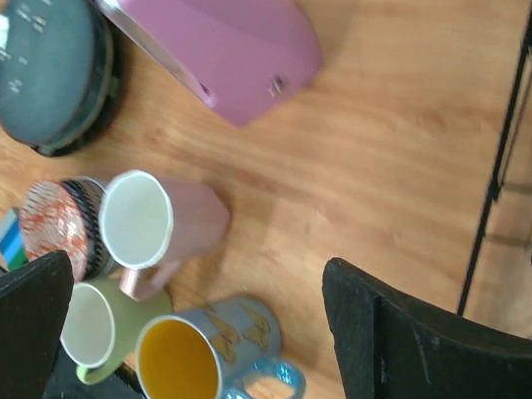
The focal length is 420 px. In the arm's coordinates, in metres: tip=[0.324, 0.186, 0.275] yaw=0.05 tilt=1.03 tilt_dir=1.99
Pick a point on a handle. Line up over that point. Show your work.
Handle: at (142, 291)
Spot straight below the gripper: (362, 243)
Offset right in the image: about -0.187 m
Offset up in the image: about -0.046 m
Image right, in the arm's axes = (cos(yaw), sin(yaw)) = (cos(0.05), sin(0.05)) = (0.999, 0.050)
Image up, in the arm's axes = (-sin(yaw), cos(yaw)) = (-0.050, 0.999)
Move = offset right * image right + offset up * image up = -0.187 * (0.999, 0.050) + (-0.046) * (-0.050, 0.999) = (-0.185, -0.055) m
New position = tip + move = (0.324, 0.186) + (-0.185, -0.055) = (0.139, 0.131) m
Length of the move = sqrt((-0.185)^2 + (-0.055)^2) = 0.193 m
Lined up already (within 0.02 m)? 0.193 >= 0.02, so no
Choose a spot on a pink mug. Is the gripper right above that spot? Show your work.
Pink mug: at (183, 217)
Spot straight below the gripper: (362, 243)
Offset right in the image: about -0.123 m
Offset up in the image: about 0.022 m
Image right, in the arm's axes = (cos(yaw), sin(yaw)) = (cos(0.05), sin(0.05)) = (0.999, 0.050)
Image up, in the arm's axes = (-sin(yaw), cos(yaw)) = (-0.050, 0.999)
Move = offset right * image right + offset up * image up = -0.123 * (0.999, 0.050) + 0.022 * (-0.050, 0.999) = (-0.124, 0.016) m
New position = tip + move = (0.324, 0.186) + (-0.124, 0.016) = (0.200, 0.202) m
Length of the move = sqrt((-0.124)^2 + 0.016^2) = 0.125 m
Lined up (within 0.02 m)? 0.125 >= 0.02, so no
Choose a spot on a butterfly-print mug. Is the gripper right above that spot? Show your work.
Butterfly-print mug: at (221, 341)
Spot straight below the gripper: (362, 243)
Offset right in the image: about -0.085 m
Offset up in the image: about -0.074 m
Image right, in the arm's axes = (cos(yaw), sin(yaw)) = (cos(0.05), sin(0.05)) = (0.999, 0.050)
Image up, in the arm's axes = (-sin(yaw), cos(yaw)) = (-0.050, 0.999)
Move = offset right * image right + offset up * image up = -0.085 * (0.999, 0.050) + (-0.074) * (-0.050, 0.999) = (-0.081, -0.078) m
New position = tip + move = (0.324, 0.186) + (-0.081, -0.078) = (0.243, 0.108) m
Length of the move = sqrt((-0.081)^2 + (-0.078)^2) = 0.112 m
Lined up (within 0.02 m)? 0.112 >= 0.02, so no
